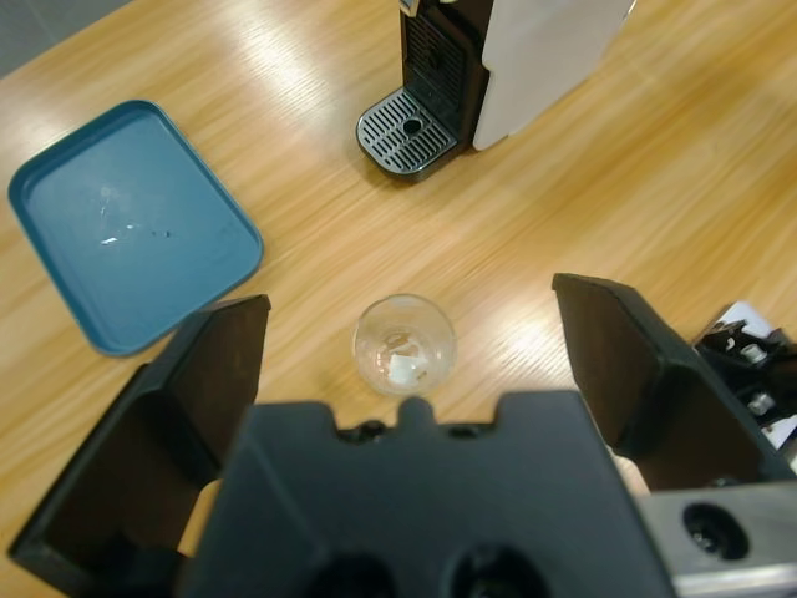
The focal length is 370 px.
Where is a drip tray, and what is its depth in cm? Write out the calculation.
Location: (400, 133)
Edges: (372, 107), (434, 168)
Apparent size = sqrt((434 - 372)**2 + (168 - 107)**2) = 87 px
Real size ~ 8.6 cm
Depth = focal length * real size / apparent size = 370 * 8.6 / 87 = 36.6 cm
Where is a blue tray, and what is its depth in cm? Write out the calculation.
Location: (140, 236)
Edges: (51, 277), (210, 171)
Apparent size = sqrt((210 - 51)**2 + (277 - 171)**2) = 191 px
Real size ~ 17.4 cm
Depth = focal length * real size / apparent size = 370 * 17.4 / 191 = 33.7 cm
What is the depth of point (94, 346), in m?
0.317
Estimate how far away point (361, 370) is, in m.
0.326
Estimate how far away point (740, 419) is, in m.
0.063
